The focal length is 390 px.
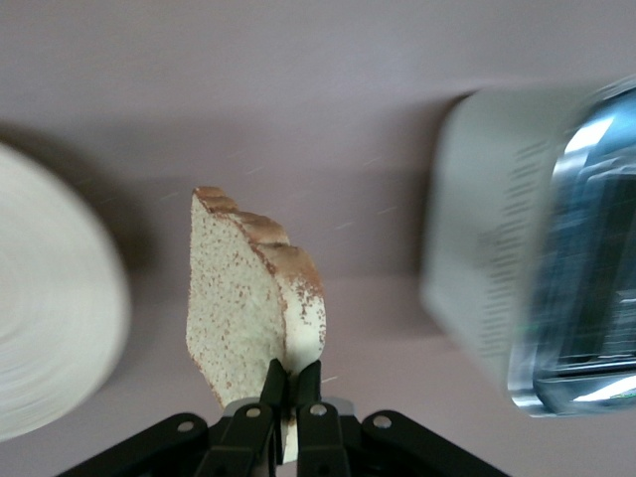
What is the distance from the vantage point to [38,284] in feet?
1.19

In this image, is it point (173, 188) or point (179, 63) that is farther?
point (173, 188)

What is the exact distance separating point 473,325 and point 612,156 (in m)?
0.17

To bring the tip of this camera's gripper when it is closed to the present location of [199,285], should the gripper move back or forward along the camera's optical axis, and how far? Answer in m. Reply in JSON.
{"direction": "forward", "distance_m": 0.060}

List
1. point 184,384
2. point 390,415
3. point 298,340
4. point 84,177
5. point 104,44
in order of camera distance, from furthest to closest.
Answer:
point 184,384, point 84,177, point 104,44, point 298,340, point 390,415

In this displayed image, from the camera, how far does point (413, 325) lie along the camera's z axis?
460 millimetres

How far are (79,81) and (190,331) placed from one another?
0.797ft

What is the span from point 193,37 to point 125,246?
206 millimetres

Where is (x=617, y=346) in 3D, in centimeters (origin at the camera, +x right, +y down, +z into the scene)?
(22.3, 8.0, 28.5)

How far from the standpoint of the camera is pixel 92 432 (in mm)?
440

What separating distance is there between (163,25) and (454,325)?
14.89 inches

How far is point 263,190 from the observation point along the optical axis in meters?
0.38

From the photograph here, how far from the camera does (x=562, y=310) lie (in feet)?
0.86

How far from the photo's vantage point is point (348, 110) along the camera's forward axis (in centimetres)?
36.7

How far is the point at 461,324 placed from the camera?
35.9 cm

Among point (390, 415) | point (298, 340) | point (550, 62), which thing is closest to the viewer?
point (390, 415)

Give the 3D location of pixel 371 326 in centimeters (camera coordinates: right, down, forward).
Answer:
(5.9, 10.1, 45.0)

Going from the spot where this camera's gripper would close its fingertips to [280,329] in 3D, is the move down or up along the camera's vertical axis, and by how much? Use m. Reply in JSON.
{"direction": "up", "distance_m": 0.026}

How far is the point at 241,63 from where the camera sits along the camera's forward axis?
0.34 metres

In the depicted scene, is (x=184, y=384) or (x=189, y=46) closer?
(x=189, y=46)

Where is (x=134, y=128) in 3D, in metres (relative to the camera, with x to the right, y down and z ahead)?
(-0.167, -0.100, 0.343)

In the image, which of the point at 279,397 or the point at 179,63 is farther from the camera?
the point at 179,63

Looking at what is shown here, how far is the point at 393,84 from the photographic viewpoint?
36.6 cm

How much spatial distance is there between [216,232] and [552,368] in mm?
256

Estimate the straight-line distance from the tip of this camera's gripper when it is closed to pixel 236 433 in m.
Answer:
0.06

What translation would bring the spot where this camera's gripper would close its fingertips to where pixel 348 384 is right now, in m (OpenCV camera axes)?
(0.045, 0.117, 0.308)

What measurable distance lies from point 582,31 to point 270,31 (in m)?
0.31
